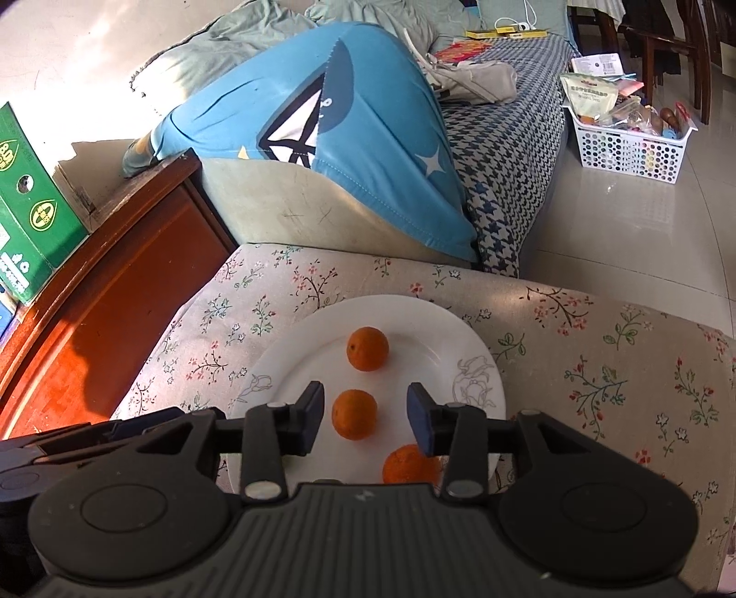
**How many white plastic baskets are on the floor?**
There is one white plastic basket on the floor.

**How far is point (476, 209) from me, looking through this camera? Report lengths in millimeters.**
322 mm.

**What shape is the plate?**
The plate is round.

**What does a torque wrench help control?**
How tightly a bolt is turned

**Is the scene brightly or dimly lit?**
Brightly

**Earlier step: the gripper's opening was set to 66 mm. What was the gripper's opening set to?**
The gripper's opening was set to 66 mm.

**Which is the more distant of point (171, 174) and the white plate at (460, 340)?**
Point (171, 174).

